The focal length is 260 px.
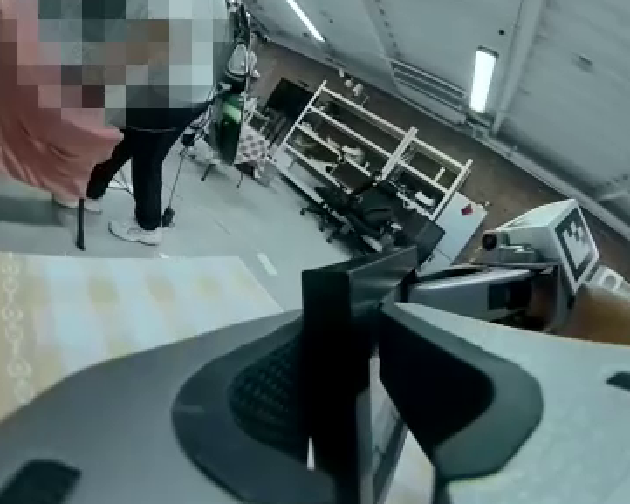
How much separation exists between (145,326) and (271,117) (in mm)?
5390

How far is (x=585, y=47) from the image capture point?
998 millimetres

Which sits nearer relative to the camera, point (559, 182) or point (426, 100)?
point (559, 182)

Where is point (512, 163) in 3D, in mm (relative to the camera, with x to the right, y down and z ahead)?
(3177, -1277, 3355)

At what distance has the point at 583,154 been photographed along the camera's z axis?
2246 mm

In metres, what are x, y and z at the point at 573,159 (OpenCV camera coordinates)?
(3.658, -1.071, 2.529)

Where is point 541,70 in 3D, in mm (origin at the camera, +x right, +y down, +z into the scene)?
(2258, -1668, 1597)

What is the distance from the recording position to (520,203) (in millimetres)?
3375

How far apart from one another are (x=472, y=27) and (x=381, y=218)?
255.4cm

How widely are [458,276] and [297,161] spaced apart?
489.9cm

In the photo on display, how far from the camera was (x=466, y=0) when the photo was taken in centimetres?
141.7

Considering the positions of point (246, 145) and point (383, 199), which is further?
point (383, 199)

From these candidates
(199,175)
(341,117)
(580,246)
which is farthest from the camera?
(341,117)

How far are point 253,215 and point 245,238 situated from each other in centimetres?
56.1

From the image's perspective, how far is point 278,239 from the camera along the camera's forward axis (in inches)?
106.45

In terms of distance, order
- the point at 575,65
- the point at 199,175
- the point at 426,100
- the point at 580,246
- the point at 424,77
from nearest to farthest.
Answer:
the point at 580,246, the point at 575,65, the point at 199,175, the point at 424,77, the point at 426,100

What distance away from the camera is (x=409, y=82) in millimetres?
3406

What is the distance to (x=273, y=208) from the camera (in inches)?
130.29

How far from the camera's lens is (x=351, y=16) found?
9.515 ft

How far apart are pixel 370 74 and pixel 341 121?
112.8 centimetres

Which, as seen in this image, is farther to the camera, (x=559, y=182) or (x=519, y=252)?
(x=559, y=182)

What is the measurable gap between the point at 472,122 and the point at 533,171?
1.240m

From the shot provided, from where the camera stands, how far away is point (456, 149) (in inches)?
147.33
